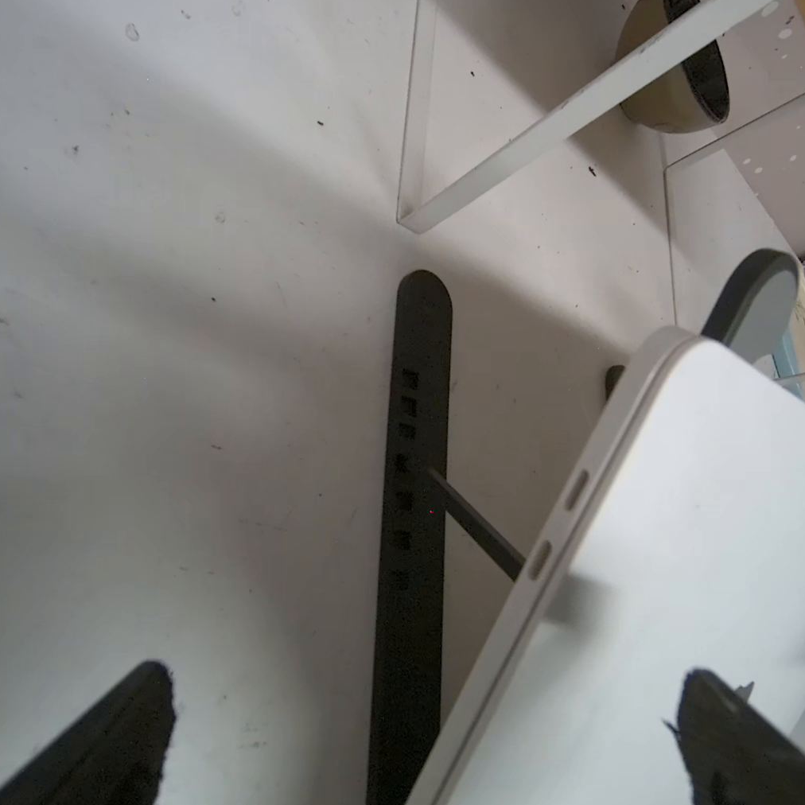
Distance from the fingertips to the black stand @ (412, 497): 0.112 meters.
